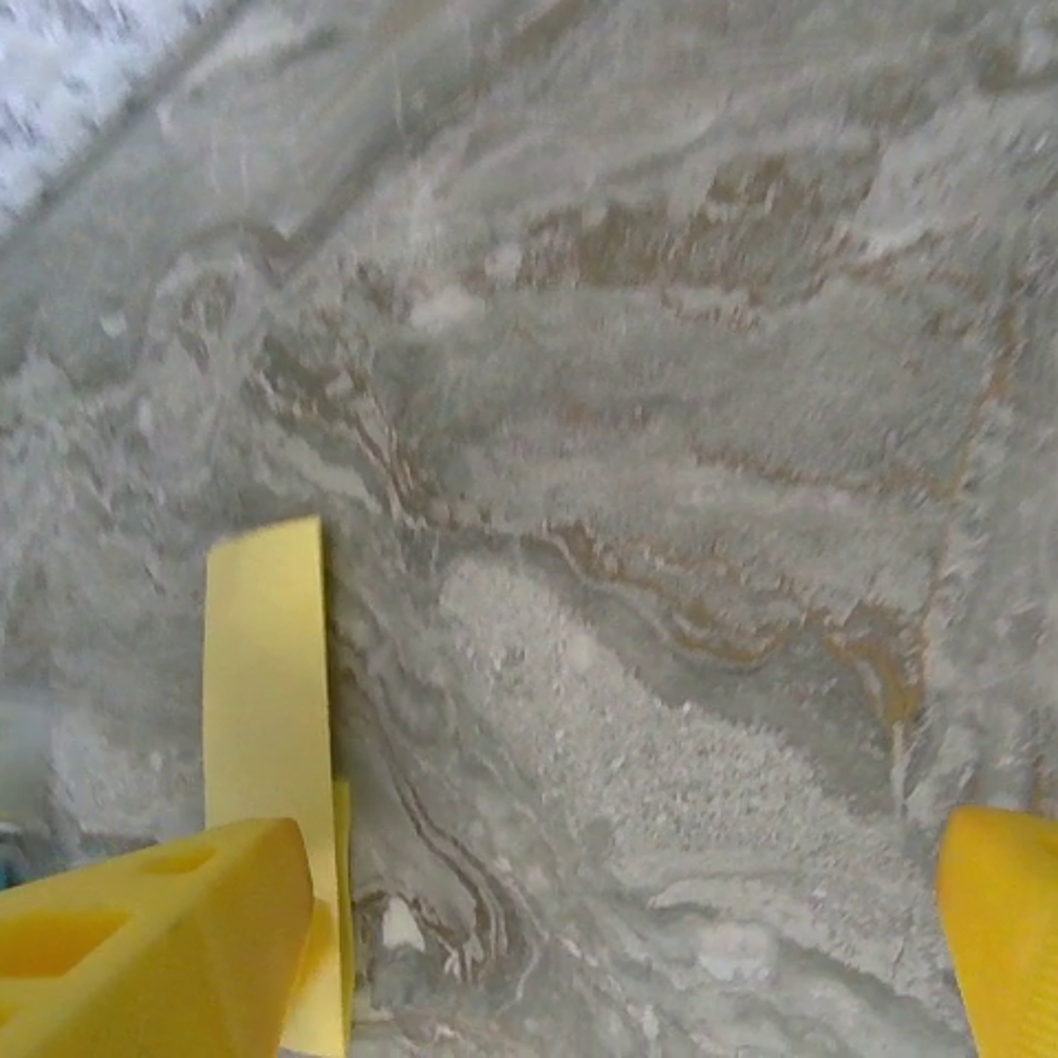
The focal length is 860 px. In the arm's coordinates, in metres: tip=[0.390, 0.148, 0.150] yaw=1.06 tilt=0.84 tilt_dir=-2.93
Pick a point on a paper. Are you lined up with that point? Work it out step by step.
Paper: pixel (265, 686)
Going straight down, the gripper lands at: (965, 747)
Gap right in the picture: about -0.268 m
Gap up in the picture: about 0.015 m
Picture right, in the arm's axes = (cos(yaw), sin(yaw)) = (cos(1.06), sin(1.06)) = (0.489, 0.872)
Picture up, in the arm's axes = (-sin(yaw), cos(yaw)) = (-0.872, 0.489)
Move = gap right * picture right + gap up * picture up = -0.268 * (0.489, 0.872) + 0.015 * (-0.872, 0.489) = (-0.144, -0.226) m
Target = tip + move = (0.390, 0.148) + (-0.144, -0.226) = (0.246, -0.078) m
Length of the move = sqrt((-0.144)^2 + (-0.226)^2) = 0.268 m
Lined up (within 0.02 m)? 0.268 >= 0.02, so no
